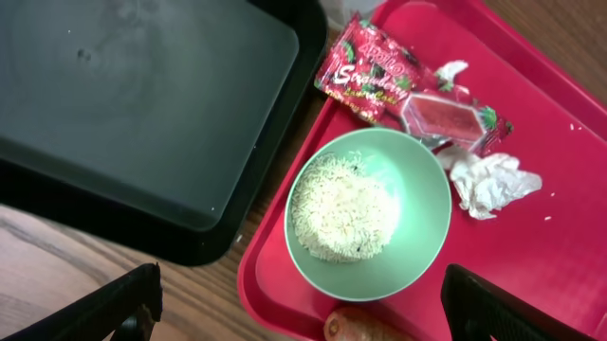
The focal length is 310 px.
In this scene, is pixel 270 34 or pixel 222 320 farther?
pixel 222 320

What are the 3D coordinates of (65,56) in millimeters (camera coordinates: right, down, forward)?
(-152, -74, 194)

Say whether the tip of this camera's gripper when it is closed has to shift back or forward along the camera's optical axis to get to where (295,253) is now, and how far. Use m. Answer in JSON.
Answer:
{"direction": "forward", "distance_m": 0.107}

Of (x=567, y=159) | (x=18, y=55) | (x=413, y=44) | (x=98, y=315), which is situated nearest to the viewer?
(x=98, y=315)

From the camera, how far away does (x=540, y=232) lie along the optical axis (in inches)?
11.64

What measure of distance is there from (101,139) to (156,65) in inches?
2.45

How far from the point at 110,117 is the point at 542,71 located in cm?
34.0

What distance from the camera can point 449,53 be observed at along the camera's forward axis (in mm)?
248

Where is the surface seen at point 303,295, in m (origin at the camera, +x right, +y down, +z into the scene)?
(-0.001, 0.101, 0.252)

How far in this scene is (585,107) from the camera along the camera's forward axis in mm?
274

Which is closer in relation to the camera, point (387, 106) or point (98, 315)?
point (98, 315)

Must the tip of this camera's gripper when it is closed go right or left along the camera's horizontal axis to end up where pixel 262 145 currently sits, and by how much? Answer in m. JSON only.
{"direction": "left", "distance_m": 0.029}

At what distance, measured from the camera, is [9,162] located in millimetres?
195

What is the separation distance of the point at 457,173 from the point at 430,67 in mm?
88

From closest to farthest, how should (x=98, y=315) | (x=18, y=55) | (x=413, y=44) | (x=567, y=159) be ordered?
(x=98, y=315) < (x=18, y=55) < (x=413, y=44) < (x=567, y=159)

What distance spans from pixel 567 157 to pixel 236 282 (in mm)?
323

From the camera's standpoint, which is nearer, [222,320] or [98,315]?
[98,315]

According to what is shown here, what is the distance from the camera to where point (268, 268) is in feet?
0.80

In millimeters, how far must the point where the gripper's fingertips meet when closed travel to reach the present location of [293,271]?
159

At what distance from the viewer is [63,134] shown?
20.0 centimetres

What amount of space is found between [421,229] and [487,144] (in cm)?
7.7

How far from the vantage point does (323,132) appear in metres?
0.23

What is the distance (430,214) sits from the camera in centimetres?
22.8

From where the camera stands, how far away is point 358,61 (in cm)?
21.5

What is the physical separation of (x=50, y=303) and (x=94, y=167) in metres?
0.10

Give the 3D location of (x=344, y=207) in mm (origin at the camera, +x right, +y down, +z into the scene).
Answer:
(30, 27, 230)

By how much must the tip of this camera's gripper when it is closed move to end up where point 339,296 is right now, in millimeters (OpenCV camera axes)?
(24, 50, 110)
